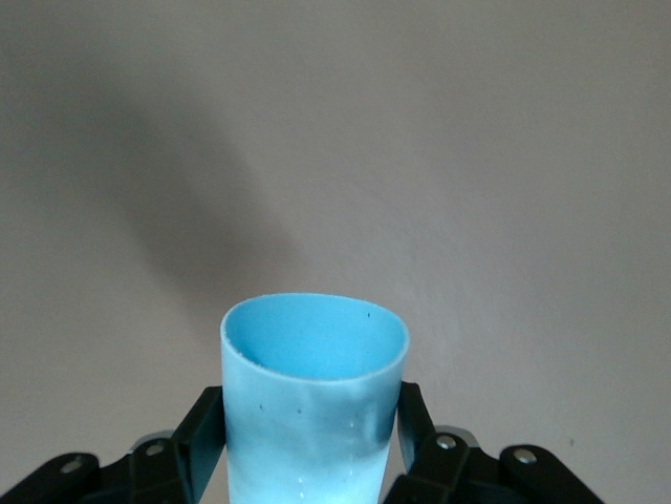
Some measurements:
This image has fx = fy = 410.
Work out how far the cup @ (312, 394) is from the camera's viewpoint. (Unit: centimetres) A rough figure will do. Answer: Roughly 12 centimetres.
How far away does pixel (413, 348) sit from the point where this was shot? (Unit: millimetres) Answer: Looks like 319 millimetres.
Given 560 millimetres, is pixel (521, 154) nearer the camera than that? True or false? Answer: True
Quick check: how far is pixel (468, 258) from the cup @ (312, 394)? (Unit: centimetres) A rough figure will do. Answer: I get 22 centimetres.
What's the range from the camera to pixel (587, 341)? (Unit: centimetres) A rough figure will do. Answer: About 34 centimetres.
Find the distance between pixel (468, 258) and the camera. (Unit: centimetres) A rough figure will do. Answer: 31 centimetres from the camera.
